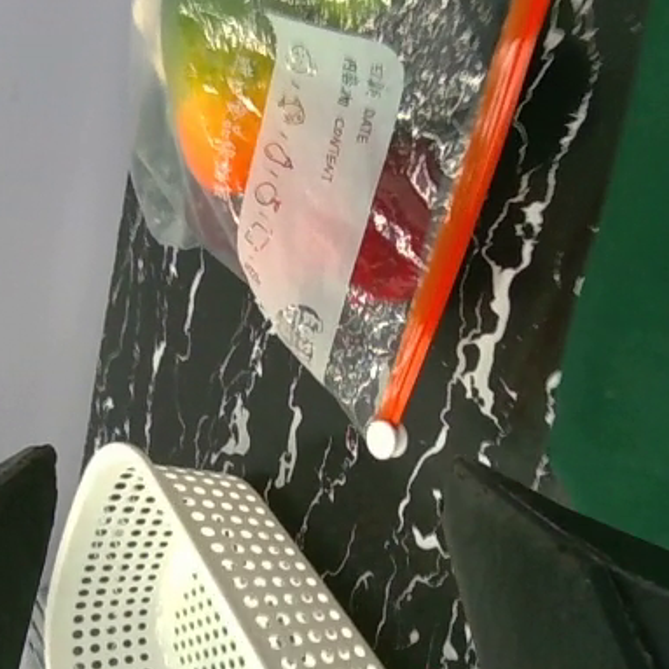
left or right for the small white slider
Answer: Right.
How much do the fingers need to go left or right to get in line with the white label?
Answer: 31 mm to the right.
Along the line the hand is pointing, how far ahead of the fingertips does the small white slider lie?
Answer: 79 mm.
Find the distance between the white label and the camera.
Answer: 269 mm.
